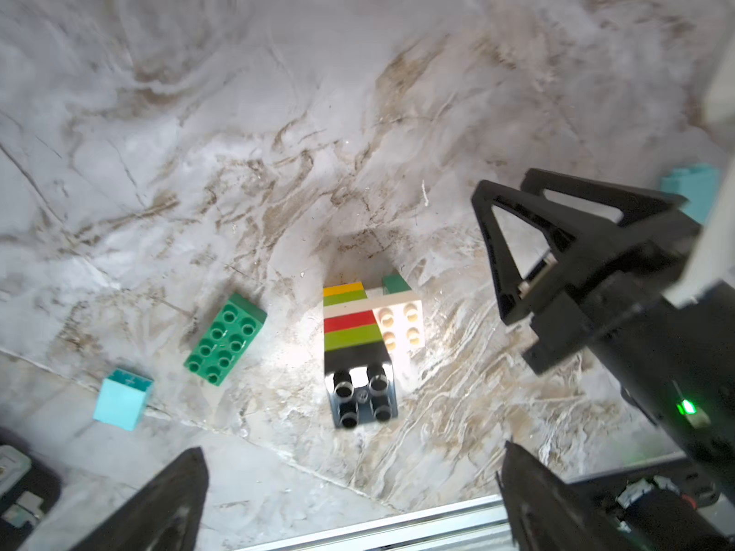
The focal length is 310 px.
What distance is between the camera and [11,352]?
0.745 ft

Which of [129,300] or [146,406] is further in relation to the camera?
[146,406]

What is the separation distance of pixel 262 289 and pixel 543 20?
0.264 m

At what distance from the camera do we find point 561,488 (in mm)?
74

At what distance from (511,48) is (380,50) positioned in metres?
0.091

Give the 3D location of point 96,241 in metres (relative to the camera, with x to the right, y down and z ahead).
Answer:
(-0.196, -0.023, 0.215)

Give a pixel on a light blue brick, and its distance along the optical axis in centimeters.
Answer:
(122, 400), 23.4 centimeters

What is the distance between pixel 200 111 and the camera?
0.204 meters

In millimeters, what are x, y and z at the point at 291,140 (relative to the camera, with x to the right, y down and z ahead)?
(-54, -87, 217)

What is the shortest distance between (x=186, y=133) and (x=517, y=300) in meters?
0.229

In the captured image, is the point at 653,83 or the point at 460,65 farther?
the point at 653,83

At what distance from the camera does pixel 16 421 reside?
242 millimetres

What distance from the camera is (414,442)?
11.83 inches

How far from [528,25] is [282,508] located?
1.418ft

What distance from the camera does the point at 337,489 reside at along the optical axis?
30.4 cm

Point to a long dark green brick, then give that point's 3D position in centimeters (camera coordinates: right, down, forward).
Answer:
[226,345], at (-10.8, 5.1, 22.9)

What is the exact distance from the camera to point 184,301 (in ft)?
0.772

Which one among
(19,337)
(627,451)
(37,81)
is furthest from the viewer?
(627,451)

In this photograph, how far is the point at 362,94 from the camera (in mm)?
216
